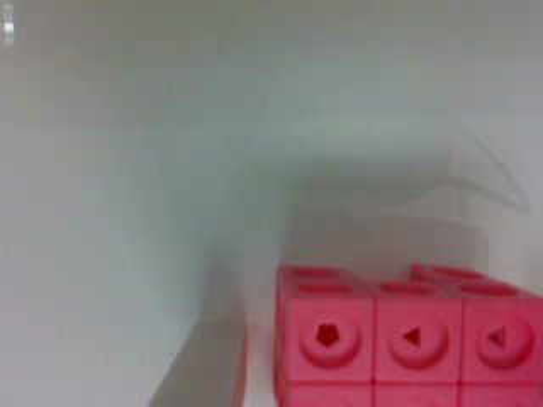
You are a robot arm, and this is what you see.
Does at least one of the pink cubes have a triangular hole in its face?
Yes, triangular holes can be seen in the faces of some of the cubes.
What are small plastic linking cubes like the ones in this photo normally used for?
They are normally used for building and for learning to count.
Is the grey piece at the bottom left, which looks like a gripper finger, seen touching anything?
No, it isn't seen touching anything, as there is a gap between it and the nearby pink cubes.
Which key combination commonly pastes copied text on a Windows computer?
Ctrl+V commonly pastes copied text on a Windows computer.
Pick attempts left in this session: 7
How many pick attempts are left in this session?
There are 7 pick attempts left in this session.
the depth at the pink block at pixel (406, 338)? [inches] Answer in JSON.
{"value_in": 4.6}
